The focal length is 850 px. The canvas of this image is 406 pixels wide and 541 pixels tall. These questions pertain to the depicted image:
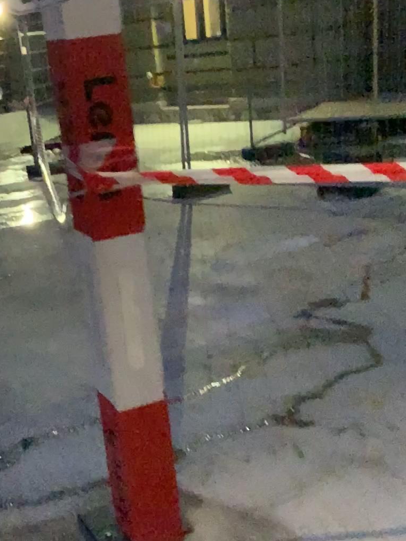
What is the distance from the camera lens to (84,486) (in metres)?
3.04

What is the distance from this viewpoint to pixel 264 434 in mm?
3406

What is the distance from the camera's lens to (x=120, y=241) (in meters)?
2.25

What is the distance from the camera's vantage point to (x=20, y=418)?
3.67 metres

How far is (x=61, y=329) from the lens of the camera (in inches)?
187

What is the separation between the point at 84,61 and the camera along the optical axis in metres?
2.20

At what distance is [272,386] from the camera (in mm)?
3898

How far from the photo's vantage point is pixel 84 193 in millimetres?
2280

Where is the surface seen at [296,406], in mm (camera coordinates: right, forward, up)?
(405, 3667, -585)

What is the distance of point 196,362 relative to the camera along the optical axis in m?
4.27
